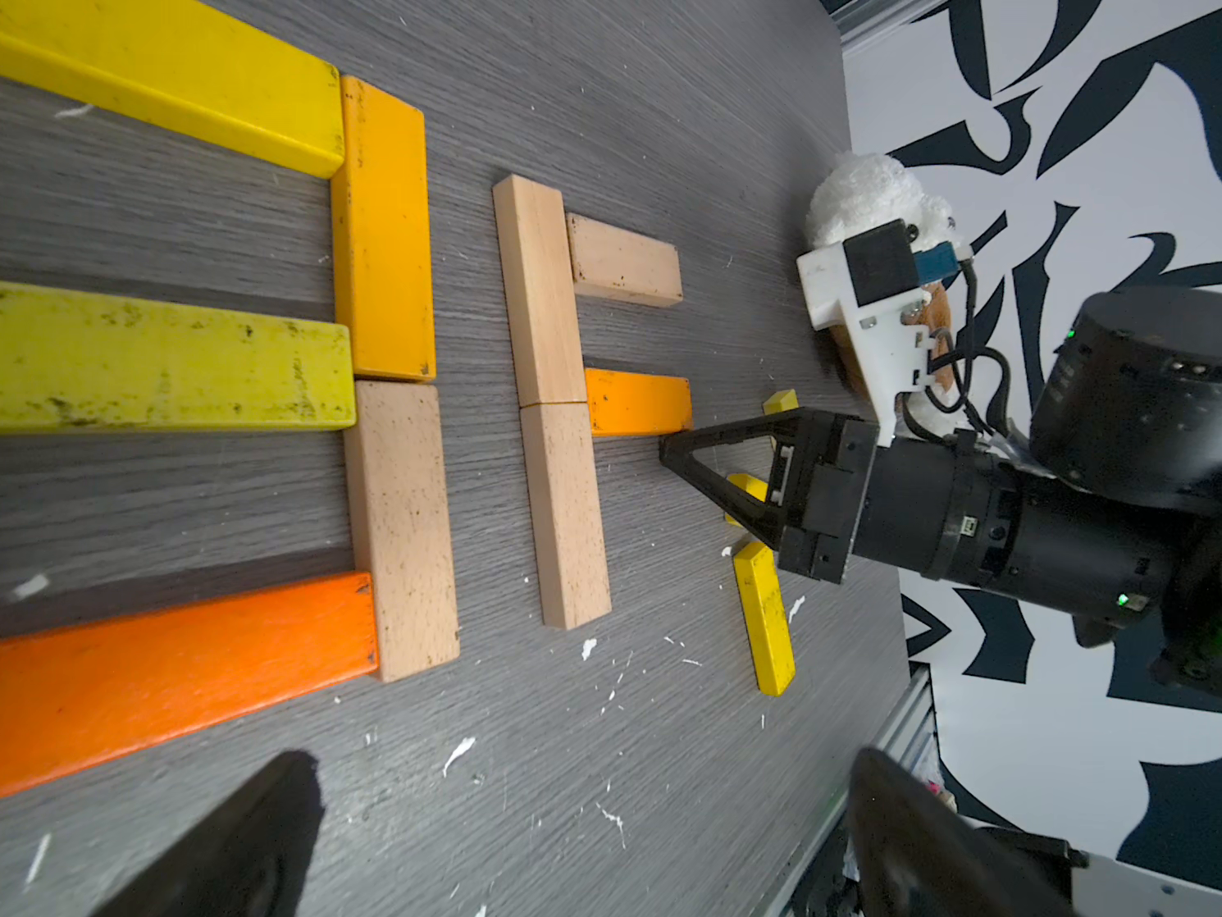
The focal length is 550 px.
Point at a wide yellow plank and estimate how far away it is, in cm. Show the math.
Position in the image: (21, 357)
Opposite edges: (128, 298), (128, 427)
Size in pixels = 427 − 298 = 129 px
Physical size ≈ 2.9 cm
Depth = focal length × physical size / size in pixels = 550 × 2.9 / 129 = 12.4 cm
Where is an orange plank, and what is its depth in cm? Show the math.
Position in the image: (54, 702)
Opposite edges: (140, 614), (167, 740)
Size in pixels = √((167 − 140)² + (740 − 614)²) = 129 px
Physical size ≈ 2.9 cm
Depth = focal length × physical size / size in pixels = 550 × 2.9 / 129 = 12.4 cm
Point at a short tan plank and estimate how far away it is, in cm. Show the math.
Position in the image: (393, 442)
Opposite edges: (352, 533), (448, 524)
Size in pixels = √((448 − 352)² + (533 − 524)²) = 96 px
Physical size ≈ 3.1 cm
Depth = focal length × physical size / size in pixels = 550 × 3.1 / 96 = 17.8 cm
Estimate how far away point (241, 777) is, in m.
0.154
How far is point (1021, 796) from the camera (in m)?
0.630
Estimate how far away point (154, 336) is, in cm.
13.5
